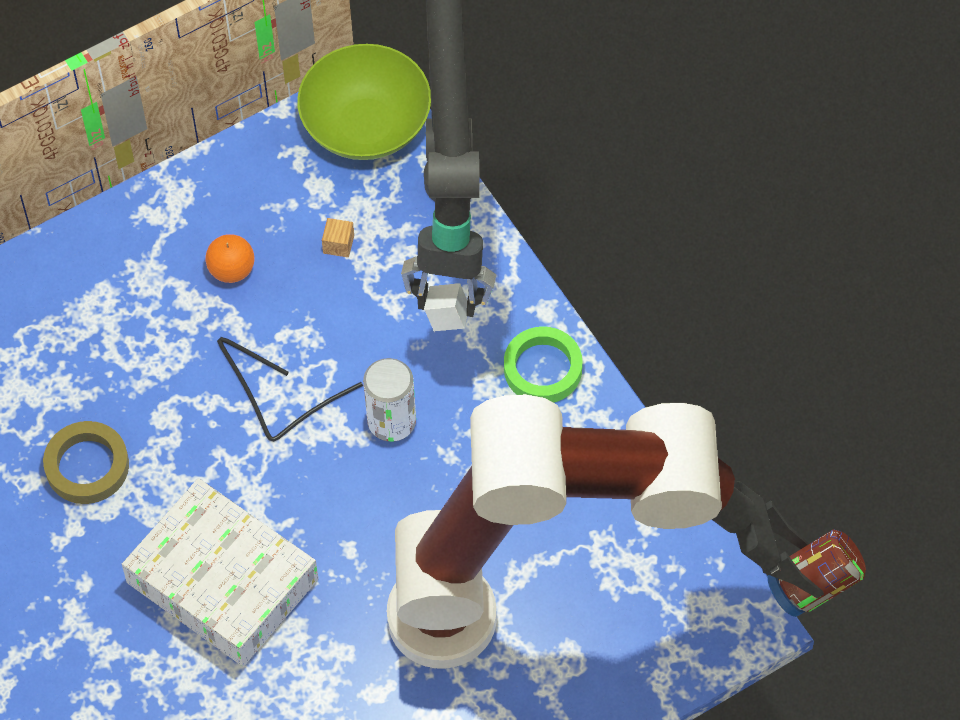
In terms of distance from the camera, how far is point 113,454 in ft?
13.487

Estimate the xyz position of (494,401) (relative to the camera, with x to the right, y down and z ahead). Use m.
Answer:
(0.017, 0.048, 3.599)

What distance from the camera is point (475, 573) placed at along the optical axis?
381.6 cm

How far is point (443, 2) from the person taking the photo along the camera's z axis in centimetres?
386.5

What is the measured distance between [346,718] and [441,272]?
1.920 ft

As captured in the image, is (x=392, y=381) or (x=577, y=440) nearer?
(x=577, y=440)

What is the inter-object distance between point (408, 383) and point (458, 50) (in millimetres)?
462

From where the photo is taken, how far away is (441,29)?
3860mm

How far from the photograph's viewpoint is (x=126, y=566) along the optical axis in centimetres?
399.2

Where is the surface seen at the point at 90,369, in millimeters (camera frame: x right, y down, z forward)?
(-531, 13, 4200)

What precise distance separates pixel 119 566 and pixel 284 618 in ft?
0.765

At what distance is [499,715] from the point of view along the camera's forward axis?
395.2 centimetres

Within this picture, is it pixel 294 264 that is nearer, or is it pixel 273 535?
pixel 273 535

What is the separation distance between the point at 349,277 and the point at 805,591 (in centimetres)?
81.3

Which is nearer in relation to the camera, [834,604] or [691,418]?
[691,418]

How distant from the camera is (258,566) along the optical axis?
3.989m

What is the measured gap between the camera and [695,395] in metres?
5.119
